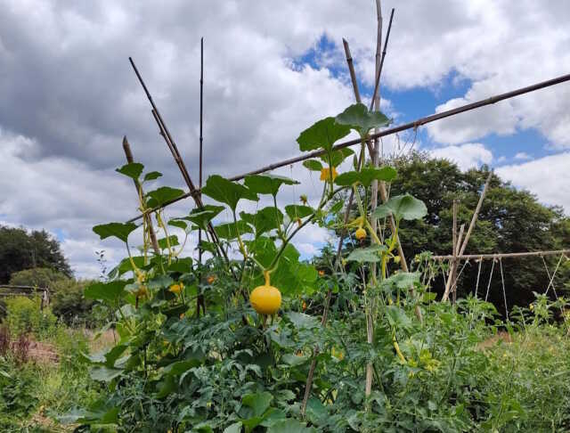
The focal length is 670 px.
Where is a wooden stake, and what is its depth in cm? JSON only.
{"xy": [468, 233], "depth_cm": 438.7}
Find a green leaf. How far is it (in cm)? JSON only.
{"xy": [366, 176], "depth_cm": 231.8}
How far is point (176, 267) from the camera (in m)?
2.824
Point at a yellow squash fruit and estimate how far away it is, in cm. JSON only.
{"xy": [265, 298], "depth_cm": 224.3}
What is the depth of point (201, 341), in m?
2.441
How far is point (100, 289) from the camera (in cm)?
281.1
